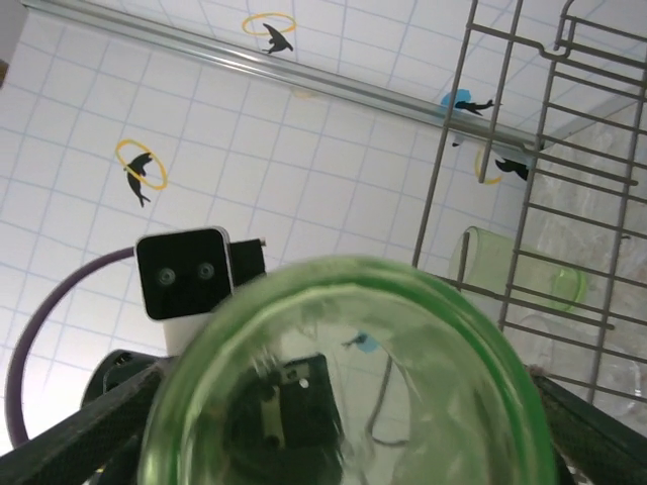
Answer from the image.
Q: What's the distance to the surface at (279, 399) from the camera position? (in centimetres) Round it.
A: approximately 10 centimetres
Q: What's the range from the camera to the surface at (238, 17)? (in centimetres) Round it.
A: approximately 61 centimetres
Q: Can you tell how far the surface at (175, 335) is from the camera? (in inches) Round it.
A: approximately 7 inches
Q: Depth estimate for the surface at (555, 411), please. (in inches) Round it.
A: approximately 3 inches
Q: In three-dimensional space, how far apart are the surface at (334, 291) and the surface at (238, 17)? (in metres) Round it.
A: approximately 0.64 metres
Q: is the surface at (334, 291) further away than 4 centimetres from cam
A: yes
